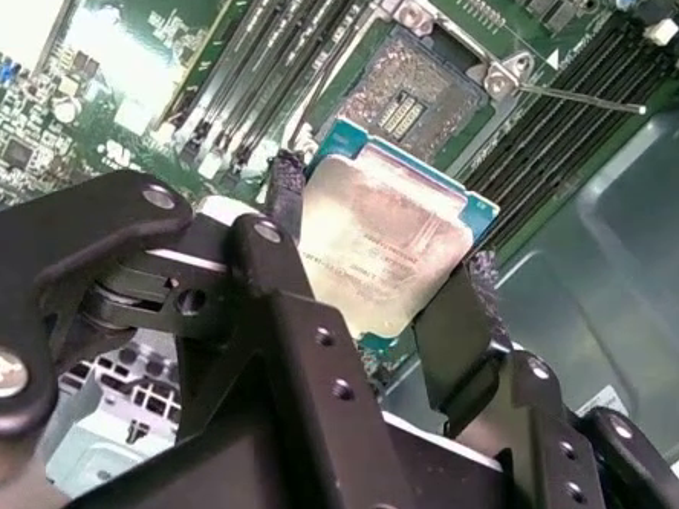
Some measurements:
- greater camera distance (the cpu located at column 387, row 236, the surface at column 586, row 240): the surface at column 586, row 240
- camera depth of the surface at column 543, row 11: 246 mm
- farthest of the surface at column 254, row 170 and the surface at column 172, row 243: the surface at column 254, row 170
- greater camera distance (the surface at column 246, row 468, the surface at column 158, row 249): the surface at column 158, row 249
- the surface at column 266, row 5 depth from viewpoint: 240 mm
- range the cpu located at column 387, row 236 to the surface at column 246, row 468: 84 mm
